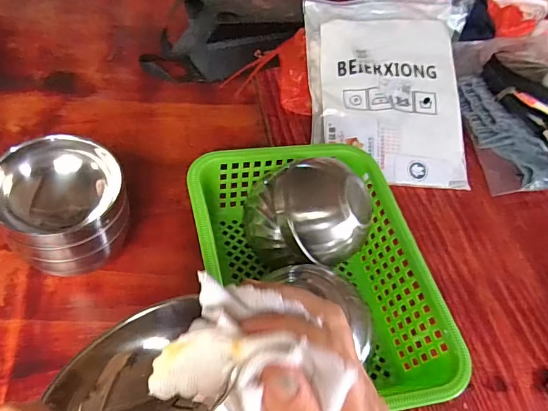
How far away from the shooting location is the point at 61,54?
697 mm

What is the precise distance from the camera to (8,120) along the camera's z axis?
58.3 cm

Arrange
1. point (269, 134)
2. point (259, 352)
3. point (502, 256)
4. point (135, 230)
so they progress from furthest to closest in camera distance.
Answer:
point (269, 134) → point (502, 256) → point (135, 230) → point (259, 352)

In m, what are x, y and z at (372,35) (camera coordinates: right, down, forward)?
(0.144, -0.251, 0.700)

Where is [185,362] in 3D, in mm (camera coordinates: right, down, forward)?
(-45, 79, 202)

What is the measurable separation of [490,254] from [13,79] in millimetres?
726

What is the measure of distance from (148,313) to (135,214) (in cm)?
26.9

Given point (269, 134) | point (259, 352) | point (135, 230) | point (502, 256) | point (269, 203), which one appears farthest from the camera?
point (269, 134)

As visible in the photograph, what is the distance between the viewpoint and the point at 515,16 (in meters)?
0.916

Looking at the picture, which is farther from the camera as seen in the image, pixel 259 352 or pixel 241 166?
pixel 241 166

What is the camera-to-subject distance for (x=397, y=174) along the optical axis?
615 millimetres

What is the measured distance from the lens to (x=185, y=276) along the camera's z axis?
482 mm

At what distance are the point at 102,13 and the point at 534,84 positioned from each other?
0.715 m

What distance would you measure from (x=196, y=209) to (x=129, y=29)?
0.482 m

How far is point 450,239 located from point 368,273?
0.150 meters

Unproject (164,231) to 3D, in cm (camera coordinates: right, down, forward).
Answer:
(-13.6, 3.4, 51.0)

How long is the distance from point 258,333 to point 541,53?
0.919m

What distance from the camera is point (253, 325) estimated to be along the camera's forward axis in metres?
0.188

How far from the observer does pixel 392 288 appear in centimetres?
45.9

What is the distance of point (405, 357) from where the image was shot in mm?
437

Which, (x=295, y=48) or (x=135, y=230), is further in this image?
(x=295, y=48)

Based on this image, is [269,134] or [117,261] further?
[269,134]

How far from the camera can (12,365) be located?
1.223ft
